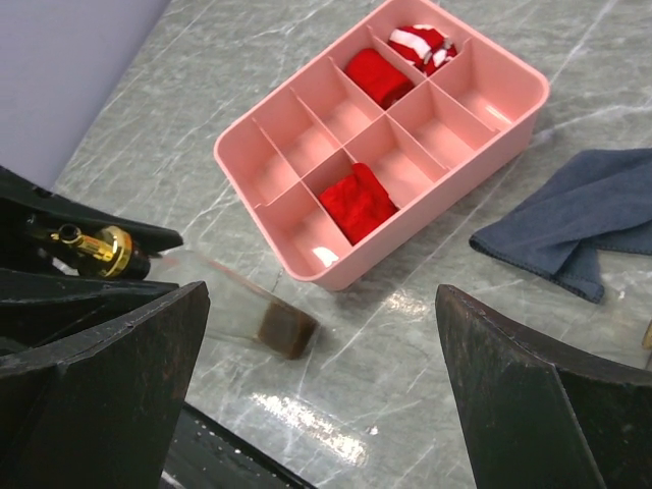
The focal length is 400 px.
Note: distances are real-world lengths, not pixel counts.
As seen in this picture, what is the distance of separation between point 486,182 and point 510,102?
0.297ft

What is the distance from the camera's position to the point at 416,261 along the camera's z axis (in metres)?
0.437

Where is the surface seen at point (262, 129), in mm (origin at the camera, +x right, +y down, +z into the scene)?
(-87, -137, 488)

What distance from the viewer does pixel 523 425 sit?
0.258ft

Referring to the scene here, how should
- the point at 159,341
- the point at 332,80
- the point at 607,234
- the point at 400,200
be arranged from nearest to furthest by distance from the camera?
1. the point at 159,341
2. the point at 607,234
3. the point at 400,200
4. the point at 332,80

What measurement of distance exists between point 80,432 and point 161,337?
0.036m

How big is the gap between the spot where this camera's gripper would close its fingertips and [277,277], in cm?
34.4

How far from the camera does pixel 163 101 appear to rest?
68.5cm

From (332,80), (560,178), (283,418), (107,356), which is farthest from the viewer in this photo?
(332,80)

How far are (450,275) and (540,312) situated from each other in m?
0.090

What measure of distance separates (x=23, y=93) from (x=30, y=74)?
0.108ft

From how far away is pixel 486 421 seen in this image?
0.098 metres

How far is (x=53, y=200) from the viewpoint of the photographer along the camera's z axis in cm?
22.6

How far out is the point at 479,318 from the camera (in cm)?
10.4

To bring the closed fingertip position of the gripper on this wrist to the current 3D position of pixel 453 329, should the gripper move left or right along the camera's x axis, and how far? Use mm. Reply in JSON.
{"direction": "right", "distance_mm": 43}

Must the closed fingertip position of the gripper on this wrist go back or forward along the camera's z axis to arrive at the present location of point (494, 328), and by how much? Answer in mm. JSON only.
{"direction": "back", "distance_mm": 53}

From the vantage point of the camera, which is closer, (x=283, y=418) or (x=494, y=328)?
(x=494, y=328)

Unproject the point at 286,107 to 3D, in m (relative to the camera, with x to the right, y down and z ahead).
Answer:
(-0.059, -0.169, 0.501)

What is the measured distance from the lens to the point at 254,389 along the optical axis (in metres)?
0.447

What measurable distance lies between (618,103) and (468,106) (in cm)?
15.5

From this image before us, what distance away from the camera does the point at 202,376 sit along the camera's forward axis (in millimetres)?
474

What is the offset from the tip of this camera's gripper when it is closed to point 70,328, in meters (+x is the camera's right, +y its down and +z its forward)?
(-0.140, 0.029, 0.070)

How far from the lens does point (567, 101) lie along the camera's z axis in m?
0.444

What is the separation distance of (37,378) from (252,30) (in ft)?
2.378

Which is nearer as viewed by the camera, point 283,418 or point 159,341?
point 159,341

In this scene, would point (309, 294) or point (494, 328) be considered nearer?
point (494, 328)

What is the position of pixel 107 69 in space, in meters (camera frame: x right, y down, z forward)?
(-0.444, -0.339, 0.779)
